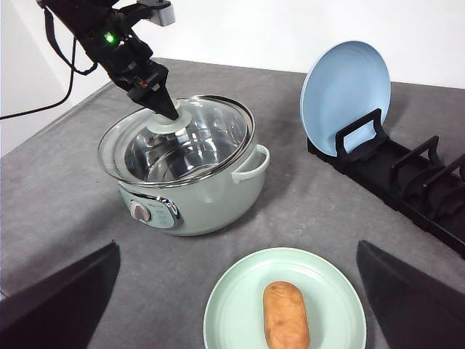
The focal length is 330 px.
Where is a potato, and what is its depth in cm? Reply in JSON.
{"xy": [285, 316], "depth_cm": 39.3}
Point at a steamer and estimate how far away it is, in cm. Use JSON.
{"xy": [190, 200], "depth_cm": 47.3}
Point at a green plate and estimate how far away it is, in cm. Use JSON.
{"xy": [236, 306], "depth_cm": 45.2}
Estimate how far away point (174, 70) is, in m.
1.03
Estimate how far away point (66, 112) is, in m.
0.96
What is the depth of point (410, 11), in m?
0.68
